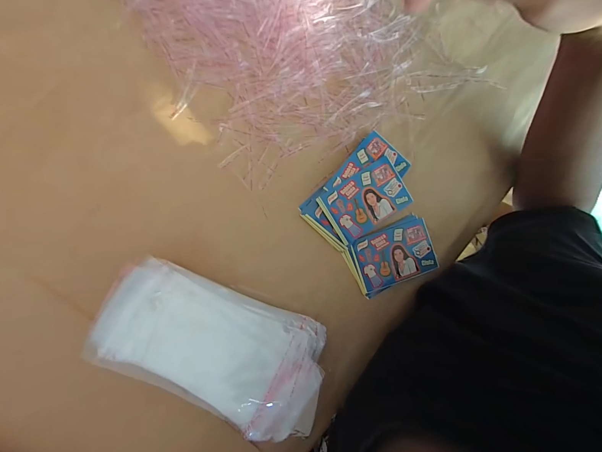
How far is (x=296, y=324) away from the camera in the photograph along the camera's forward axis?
0.854 feet

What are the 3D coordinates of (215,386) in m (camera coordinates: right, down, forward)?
(-0.081, 0.152, 0.249)

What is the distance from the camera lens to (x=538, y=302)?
0.193 m

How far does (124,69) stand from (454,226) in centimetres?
40.8

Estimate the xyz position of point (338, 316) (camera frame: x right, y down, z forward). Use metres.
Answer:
(0.041, 0.099, 0.288)

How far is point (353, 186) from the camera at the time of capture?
283 millimetres

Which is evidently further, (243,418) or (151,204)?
(151,204)

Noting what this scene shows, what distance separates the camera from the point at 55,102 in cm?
27.3

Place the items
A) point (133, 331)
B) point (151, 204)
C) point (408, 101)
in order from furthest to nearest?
point (408, 101), point (151, 204), point (133, 331)

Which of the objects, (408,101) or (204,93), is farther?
(408,101)

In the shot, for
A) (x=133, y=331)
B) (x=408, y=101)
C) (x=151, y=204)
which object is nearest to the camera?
(x=133, y=331)

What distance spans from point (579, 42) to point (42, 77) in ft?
1.608

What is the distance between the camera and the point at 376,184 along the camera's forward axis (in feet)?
0.935

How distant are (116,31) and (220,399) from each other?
38.9cm

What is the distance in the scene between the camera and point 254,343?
254mm

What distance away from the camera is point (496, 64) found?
323mm

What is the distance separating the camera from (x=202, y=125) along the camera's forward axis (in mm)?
281

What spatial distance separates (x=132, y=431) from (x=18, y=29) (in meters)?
0.444

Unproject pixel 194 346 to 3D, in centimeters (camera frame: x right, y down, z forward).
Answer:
(-10.1, 11.4, 24.8)

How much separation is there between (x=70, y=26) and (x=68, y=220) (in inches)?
8.07

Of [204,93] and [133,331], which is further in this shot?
[204,93]

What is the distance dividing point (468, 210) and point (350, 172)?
6.20 inches

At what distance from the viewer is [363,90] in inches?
11.65
